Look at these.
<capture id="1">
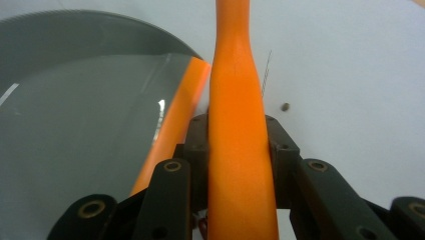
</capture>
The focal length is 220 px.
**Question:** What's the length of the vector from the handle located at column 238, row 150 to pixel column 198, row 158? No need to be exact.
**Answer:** 15 millimetres.

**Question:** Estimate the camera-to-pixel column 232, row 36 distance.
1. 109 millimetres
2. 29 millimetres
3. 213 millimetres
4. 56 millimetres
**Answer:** 1

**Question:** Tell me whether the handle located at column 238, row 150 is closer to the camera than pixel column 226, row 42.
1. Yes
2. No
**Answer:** 1

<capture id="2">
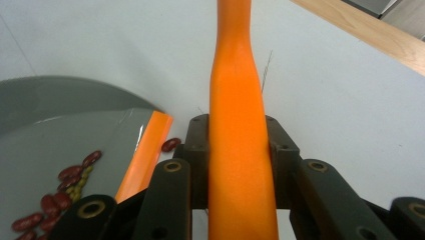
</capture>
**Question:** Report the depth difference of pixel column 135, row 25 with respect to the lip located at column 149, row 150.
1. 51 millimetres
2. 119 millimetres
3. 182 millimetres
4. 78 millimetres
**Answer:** 4

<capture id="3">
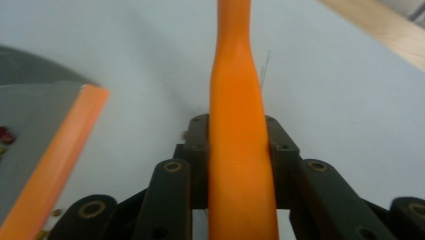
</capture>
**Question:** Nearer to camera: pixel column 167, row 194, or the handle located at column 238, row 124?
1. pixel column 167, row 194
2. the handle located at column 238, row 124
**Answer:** 1

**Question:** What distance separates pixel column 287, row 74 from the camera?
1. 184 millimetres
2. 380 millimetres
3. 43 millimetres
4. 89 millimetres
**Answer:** 1

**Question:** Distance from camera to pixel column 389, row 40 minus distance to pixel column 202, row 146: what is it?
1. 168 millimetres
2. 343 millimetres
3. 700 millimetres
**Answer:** 1

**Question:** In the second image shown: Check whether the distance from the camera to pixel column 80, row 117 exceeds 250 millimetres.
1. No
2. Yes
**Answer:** 1

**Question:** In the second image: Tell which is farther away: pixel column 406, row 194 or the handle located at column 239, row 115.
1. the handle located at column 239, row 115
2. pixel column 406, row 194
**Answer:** 2

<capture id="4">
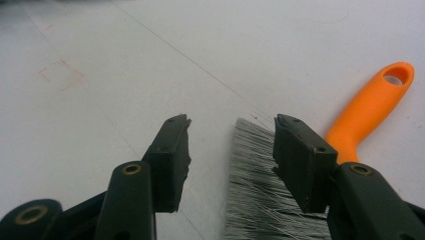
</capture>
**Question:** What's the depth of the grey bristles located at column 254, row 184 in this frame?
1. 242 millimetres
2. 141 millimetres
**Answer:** 2

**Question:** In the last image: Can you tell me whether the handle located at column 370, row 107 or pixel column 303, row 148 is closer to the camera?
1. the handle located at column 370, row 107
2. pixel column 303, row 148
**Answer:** 2

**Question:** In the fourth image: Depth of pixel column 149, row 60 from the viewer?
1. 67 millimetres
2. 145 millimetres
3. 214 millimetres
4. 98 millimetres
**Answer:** 3

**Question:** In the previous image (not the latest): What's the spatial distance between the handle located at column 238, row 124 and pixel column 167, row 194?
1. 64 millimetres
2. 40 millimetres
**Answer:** 2

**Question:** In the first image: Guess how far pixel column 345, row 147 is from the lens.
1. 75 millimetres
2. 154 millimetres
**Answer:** 2

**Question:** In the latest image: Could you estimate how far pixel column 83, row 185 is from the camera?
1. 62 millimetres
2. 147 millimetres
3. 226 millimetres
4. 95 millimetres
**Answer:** 2

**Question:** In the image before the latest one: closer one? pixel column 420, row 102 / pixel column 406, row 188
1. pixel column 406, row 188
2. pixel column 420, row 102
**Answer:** 1

